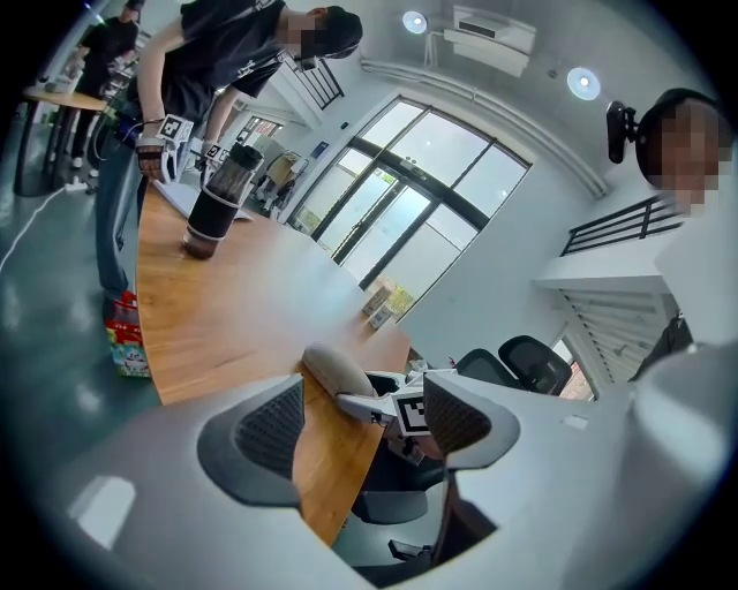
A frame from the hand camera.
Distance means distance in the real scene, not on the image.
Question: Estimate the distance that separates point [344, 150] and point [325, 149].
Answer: 0.45m.

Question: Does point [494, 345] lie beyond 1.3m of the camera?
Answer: Yes.

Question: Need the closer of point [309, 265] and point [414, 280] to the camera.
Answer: Point [309, 265].

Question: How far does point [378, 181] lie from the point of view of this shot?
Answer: 3.21m.

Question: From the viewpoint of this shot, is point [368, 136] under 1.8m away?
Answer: No.

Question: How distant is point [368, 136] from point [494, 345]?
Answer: 4.92m.

